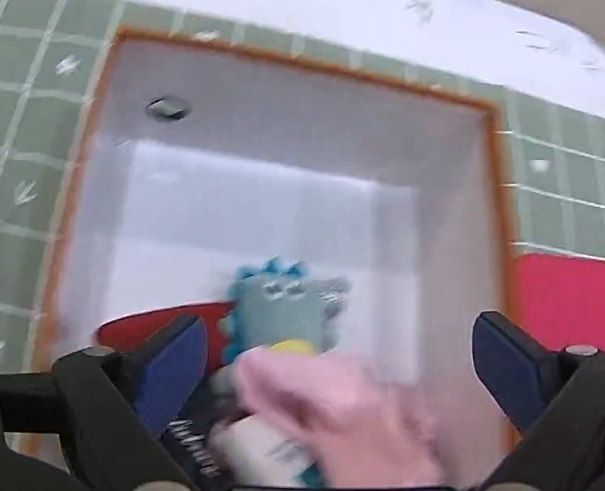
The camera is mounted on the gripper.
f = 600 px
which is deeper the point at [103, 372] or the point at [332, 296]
point at [332, 296]
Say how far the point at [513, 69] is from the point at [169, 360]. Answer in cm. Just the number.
46.8
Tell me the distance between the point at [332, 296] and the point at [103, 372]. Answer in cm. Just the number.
26.6
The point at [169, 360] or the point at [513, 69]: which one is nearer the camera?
point at [169, 360]
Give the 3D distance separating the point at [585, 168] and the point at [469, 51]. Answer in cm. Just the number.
14.6
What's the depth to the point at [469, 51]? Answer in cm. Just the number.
48.9
